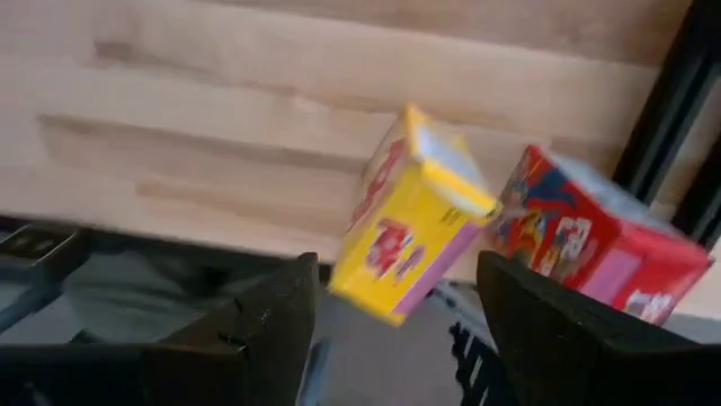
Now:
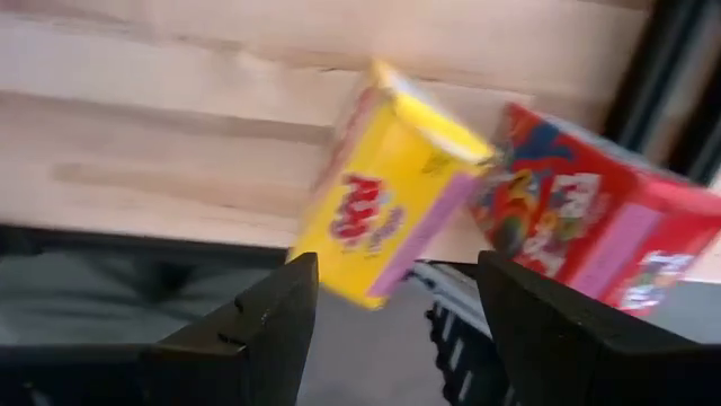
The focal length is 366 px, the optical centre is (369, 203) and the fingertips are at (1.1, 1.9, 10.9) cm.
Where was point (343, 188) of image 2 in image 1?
[377, 228]
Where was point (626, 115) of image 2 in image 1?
[638, 161]
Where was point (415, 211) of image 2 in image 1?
[433, 250]
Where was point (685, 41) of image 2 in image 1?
[694, 97]
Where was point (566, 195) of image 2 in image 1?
[567, 236]
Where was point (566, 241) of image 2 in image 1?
[562, 276]
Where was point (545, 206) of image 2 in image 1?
[550, 244]
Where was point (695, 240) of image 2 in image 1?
[677, 284]
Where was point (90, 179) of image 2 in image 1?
[167, 195]
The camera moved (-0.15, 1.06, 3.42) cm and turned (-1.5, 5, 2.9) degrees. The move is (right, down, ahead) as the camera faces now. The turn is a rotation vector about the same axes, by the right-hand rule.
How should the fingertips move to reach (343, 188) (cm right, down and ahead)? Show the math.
Match in image 1: (377, 228)
Lens distortion: small
Without the rotation = (377, 228) rotated by (1.5, -5, -2.9) degrees = (346, 219)
Shift in y = 219 - 188 = 31 px
Pixels from centre = 219 - 203 = 16 px
Depth = (focal length × move down - pixels from centre × move ahead) / shift = (366 × 1.06 - 16 × 3.42) / 31 = (387.96 - 54.72) / 31 = 333.24 / 31 = 10.7 cm
Right of the camera = (x - centre x) × depth / focal length = (343 - 369) × 10.7 / 366 = -0.8 cm
Down from the camera = (y - centre y) × depth / focal length = (188 - 203) × 10.7 / 366 = -0.4 cm
From the fingertips = (right, down, depth) - fingertips = (-0.8, -0.4, 10.7) - (1.1, 1.9, 10.9) = (-1.9, -2.3, -0.2) cm
Is that point where the fingertips would close? no
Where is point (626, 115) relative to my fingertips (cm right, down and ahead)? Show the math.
Match in image 1: (638, 161)
Lens distortion: small
Without the rotation = (638, 161) rotated by (1.5, -5, -2.9) degrees = (590, 142)
Shift in x = 590 - 626 = -36 px
Pixels from centre = 590 - 369 = 221 px
Depth = (focal length × move right - pixels from centre × move ahead) / shift = (366 × (-0.15) - 221 × 3.42) / (-36) = (-54.9 - 755.82) / (-36) = -810.72 / (-36) = 22.5 cm
Right of the camera ≈ 16.0 cm
Down from the camera ≈ -5.5 cm
From the fingertips = (right, down, depth) - fingertips = (16.0, -5.5, 22.5) - (1.1, 1.9, 10.9) = (14.9, -7.4, 11.6) cm
Is that point where the fingertips would close? no
